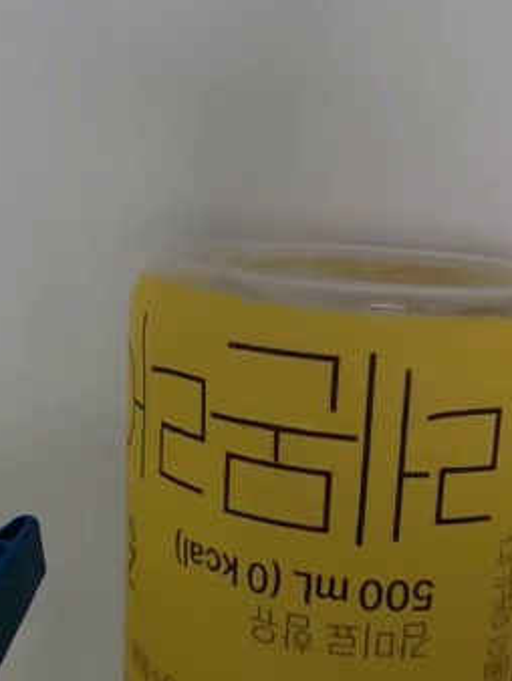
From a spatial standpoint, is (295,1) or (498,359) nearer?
(498,359)

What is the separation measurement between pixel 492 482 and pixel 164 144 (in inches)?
3.84

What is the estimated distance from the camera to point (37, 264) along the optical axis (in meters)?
0.168

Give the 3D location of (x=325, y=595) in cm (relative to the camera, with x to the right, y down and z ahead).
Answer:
(0.7, 2.7, 8.4)

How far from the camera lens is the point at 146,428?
96 mm

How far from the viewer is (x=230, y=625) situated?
3.50 inches

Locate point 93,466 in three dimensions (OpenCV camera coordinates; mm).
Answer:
(-34, 26, 171)

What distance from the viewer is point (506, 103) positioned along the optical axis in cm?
12.7

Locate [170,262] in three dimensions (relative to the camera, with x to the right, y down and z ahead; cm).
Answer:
(-1.6, -1.5, 15.6)

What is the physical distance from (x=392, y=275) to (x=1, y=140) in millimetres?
87

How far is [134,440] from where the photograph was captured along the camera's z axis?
101mm

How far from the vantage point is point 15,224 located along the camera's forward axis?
0.552 ft

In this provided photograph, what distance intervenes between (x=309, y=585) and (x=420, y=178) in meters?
0.077

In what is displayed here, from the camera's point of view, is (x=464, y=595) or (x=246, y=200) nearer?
(x=464, y=595)

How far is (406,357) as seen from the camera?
0.078m

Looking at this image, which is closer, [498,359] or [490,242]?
[498,359]

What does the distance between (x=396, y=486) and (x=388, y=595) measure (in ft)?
0.040

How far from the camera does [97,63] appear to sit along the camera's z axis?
15.5cm

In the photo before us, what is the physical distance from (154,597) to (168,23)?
103 millimetres

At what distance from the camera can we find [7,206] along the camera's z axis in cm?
16.8

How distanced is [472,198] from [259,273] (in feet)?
0.134
